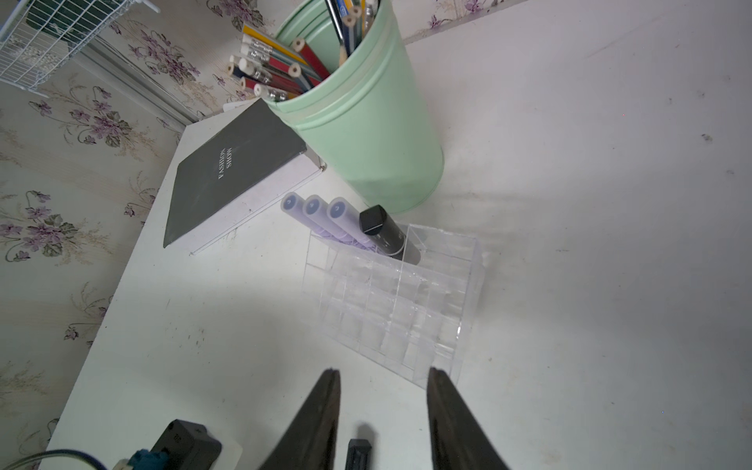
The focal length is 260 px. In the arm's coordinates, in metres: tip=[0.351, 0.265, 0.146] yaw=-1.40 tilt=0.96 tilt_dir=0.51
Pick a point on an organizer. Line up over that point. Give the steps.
Organizer: at (395, 309)
Where the gripper would land: (453, 371)
Error right in the image ≈ -0.048 m
Error up in the image ≈ 0.048 m
Image right, in the arm's axes = (cos(yaw), sin(yaw)) = (cos(-1.40), sin(-1.40)) = (0.170, -0.985)
Image up, in the arm's axes = (-sin(yaw), cos(yaw)) = (0.985, 0.170)
Move = error right × image right + error up × image up = -0.048 × (0.170, -0.985) + 0.048 × (0.985, 0.170) = (0.039, 0.055) m
Goal = tip + move = (0.351, 0.265) + (0.039, 0.055) = (0.390, 0.320) m
Length of the move = √(0.039² + 0.055²) = 0.067 m
Lined up before moving (within 0.02 m)? 0.067 ≥ 0.02, so no
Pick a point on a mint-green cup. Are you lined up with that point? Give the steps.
Mint-green cup: at (361, 118)
Where the gripper would land: (453, 371)
Error right in the image ≈ -0.023 m
Error up in the image ≈ 0.145 m
Image right, in the arm's axes = (cos(yaw), sin(yaw)) = (cos(-1.40), sin(-1.40)) = (0.170, -0.985)
Image up, in the arm's axes = (-sin(yaw), cos(yaw)) = (0.985, 0.170)
Move = error right × image right + error up × image up = -0.023 × (0.170, -0.985) + 0.145 × (0.985, 0.170) = (0.139, 0.047) m
Goal = tip + move = (0.351, 0.265) + (0.139, 0.047) = (0.490, 0.312) m
Length of the move = √(0.139² + 0.047²) = 0.147 m
Lined up (within 0.02 m)? 0.147 ≥ 0.02, so no
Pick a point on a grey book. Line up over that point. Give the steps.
Grey book: at (254, 162)
Where the gripper would land: (453, 371)
Error right in the image ≈ -0.235 m
Error up in the image ≈ 0.236 m
Image right, in the arm's axes = (cos(yaw), sin(yaw)) = (cos(-1.40), sin(-1.40)) = (0.170, -0.985)
Image up, in the arm's axes = (-sin(yaw), cos(yaw)) = (0.985, 0.170)
Move = error right × image right + error up × image up = -0.235 × (0.170, -0.985) + 0.236 × (0.985, 0.170) = (0.193, 0.272) m
Goal = tip + move = (0.351, 0.265) + (0.193, 0.272) = (0.544, 0.537) m
Length of the move = √(0.193² + 0.272²) = 0.334 m
Lined up before moving (within 0.02 m)? 0.334 ≥ 0.02, so no
